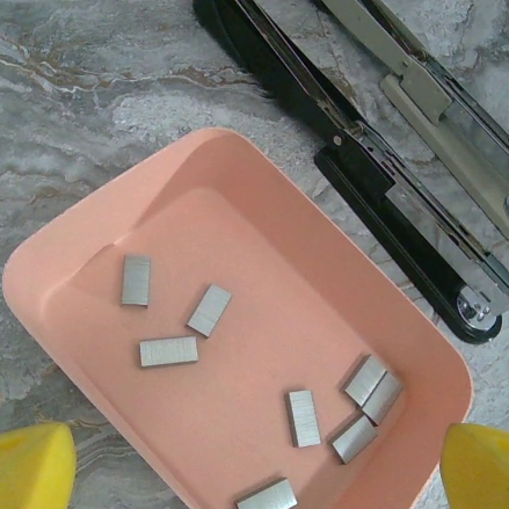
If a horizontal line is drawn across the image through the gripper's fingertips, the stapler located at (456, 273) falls above it.
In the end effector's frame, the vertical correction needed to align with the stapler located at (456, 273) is 3.8 cm down.
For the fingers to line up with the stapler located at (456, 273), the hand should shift 11.5 cm to the right.
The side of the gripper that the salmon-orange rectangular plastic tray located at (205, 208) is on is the left.
